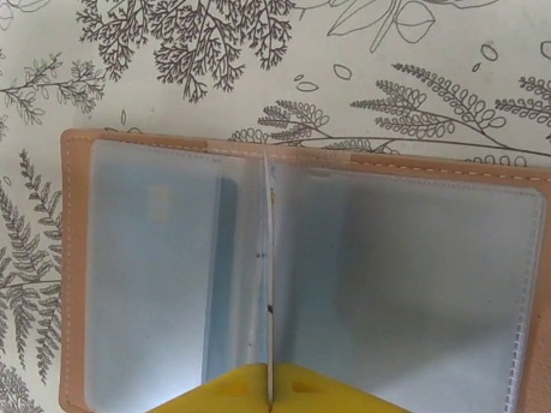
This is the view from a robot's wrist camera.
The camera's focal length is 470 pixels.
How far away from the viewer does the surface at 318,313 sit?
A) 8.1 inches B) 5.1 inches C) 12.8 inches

B) 5.1 inches

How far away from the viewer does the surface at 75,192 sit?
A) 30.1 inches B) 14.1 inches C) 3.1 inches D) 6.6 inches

D) 6.6 inches

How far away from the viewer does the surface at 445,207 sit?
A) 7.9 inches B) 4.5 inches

B) 4.5 inches

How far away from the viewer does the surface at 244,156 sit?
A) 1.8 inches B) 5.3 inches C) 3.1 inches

B) 5.3 inches

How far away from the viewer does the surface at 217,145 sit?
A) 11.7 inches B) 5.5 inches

B) 5.5 inches

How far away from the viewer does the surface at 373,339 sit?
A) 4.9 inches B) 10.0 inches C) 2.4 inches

A) 4.9 inches

